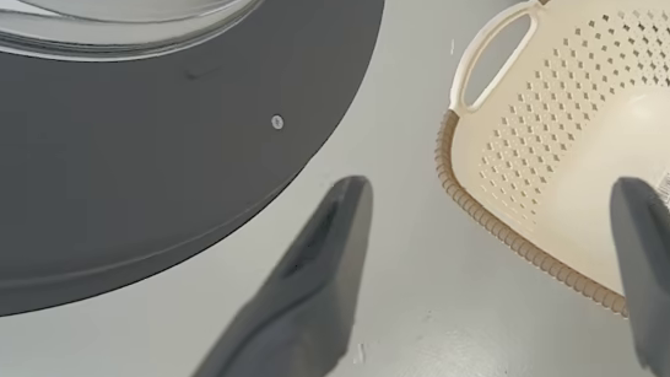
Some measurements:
What's the 3D distance the surface at (x=528, y=251) to the surface at (x=448, y=144)?
[a] 12.0 centimetres
[b] 26.2 centimetres
a

What's the 3D distance the surface at (x=458, y=291) to the surface at (x=379, y=119)?
[a] 27.4 centimetres
[b] 15.6 centimetres
[c] 48.0 centimetres
[d] 8.9 centimetres
a

What's the 3D distance the surface at (x=477, y=326) to the surface at (x=410, y=348)?
[a] 12.3 centimetres
[b] 20.6 centimetres
[c] 7.4 centimetres
[d] 34.6 centimetres
c

The surface at (x=448, y=144): more than 30 centimetres from the lens or not?
[a] No
[b] Yes
b

Find the distance between the surface at (x=379, y=119) and the camera.
[a] 45.9 centimetres
[b] 77.1 centimetres
[c] 16.3 centimetres
[d] 27.4 centimetres
b

Give me the depth of the surface at (x=458, y=291).
[a] 27.6 centimetres
[b] 6.2 centimetres
[c] 58.3 centimetres
[d] 13.0 centimetres
c

Which object, the surface at (x=477, y=326) or the surface at (x=528, y=251), has more distance to the camera?
[a] the surface at (x=528, y=251)
[b] the surface at (x=477, y=326)
b

Camera distance of the surface at (x=529, y=140)?
[a] 53.4 centimetres
[b] 78.3 centimetres
[c] 36.4 centimetres
[d] 24.8 centimetres
a

